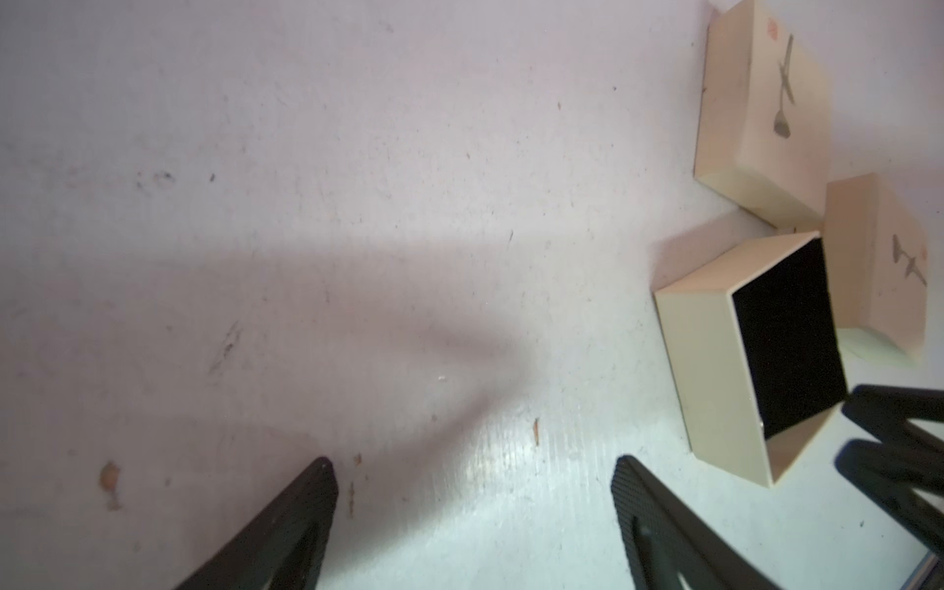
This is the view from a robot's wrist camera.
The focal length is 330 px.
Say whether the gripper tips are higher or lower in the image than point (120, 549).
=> higher
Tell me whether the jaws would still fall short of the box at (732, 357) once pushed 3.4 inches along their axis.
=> nope
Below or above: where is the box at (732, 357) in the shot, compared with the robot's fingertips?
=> above
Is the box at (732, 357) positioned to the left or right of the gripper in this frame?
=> right
